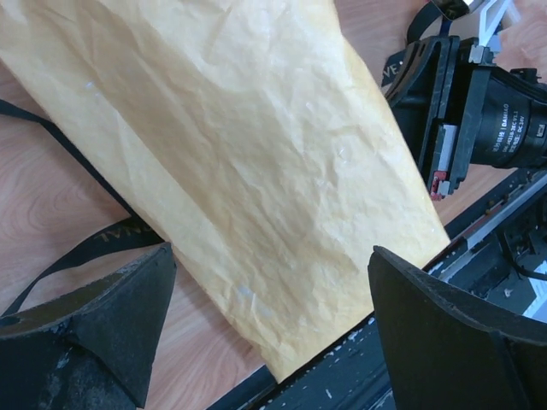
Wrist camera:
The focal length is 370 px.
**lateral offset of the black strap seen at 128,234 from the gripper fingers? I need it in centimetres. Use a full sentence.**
The side-to-side move that centers the gripper on the black strap seen at 128,234 is 9.3 cm to the left.

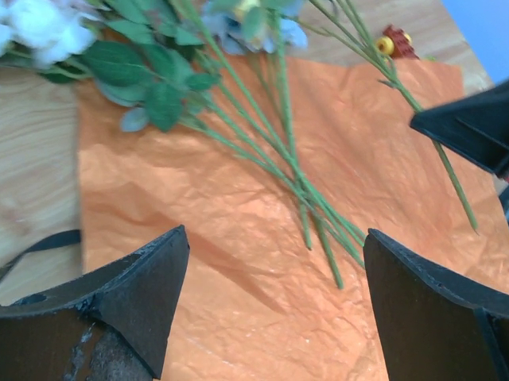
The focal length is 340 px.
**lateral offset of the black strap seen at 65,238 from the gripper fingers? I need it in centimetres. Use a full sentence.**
The side-to-side move that centers the gripper on the black strap seen at 65,238 is 17.2 cm to the left.

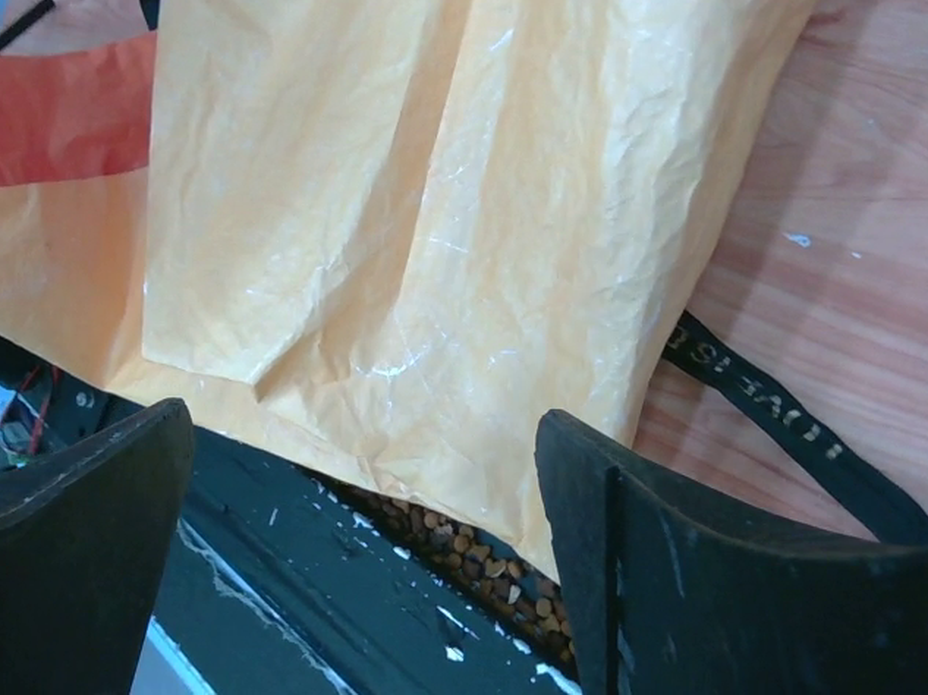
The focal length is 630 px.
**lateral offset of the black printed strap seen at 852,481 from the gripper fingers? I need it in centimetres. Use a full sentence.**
The side-to-side move that centers the gripper on the black printed strap seen at 852,481 is 13.8 cm to the right.

